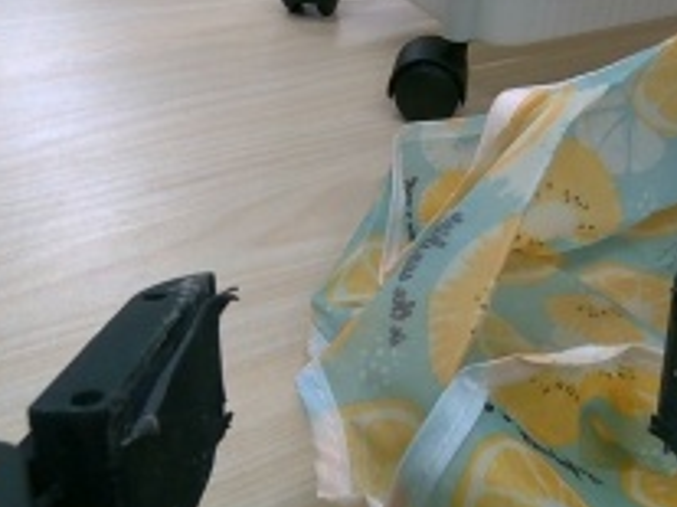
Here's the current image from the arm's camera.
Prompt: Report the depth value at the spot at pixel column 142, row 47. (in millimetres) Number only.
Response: 406

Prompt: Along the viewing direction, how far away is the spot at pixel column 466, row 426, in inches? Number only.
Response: 5.3

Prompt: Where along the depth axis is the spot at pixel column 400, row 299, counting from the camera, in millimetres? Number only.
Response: 162

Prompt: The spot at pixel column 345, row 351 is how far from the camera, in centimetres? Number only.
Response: 16.4

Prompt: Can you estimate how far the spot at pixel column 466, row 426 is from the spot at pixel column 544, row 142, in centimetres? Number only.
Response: 7.2

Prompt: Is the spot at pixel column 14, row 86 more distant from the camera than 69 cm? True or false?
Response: false

